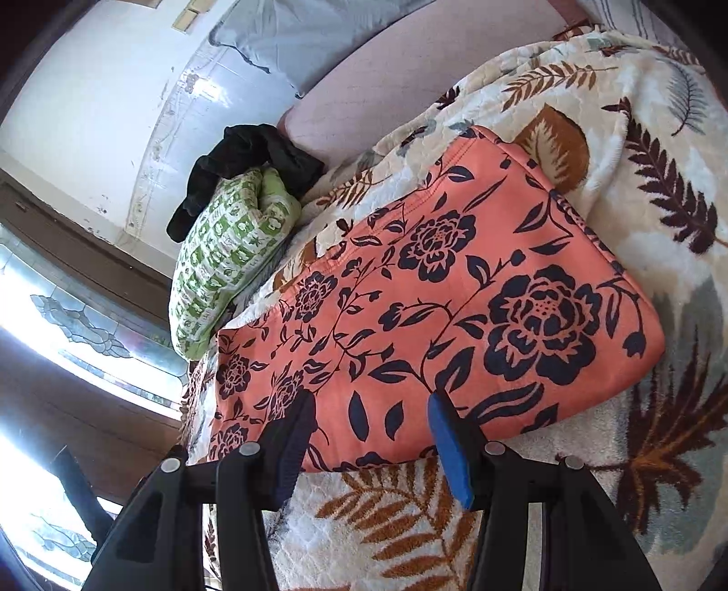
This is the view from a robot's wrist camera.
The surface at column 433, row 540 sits 13 centimetres from the camera.
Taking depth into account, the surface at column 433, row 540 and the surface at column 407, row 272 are 20 centimetres apart.
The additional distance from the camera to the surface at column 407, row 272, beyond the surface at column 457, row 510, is 10 centimetres.
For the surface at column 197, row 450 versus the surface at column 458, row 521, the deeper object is the surface at column 197, row 450.
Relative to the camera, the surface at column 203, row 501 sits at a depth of 6 centimetres.
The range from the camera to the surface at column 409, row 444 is 15 centimetres.
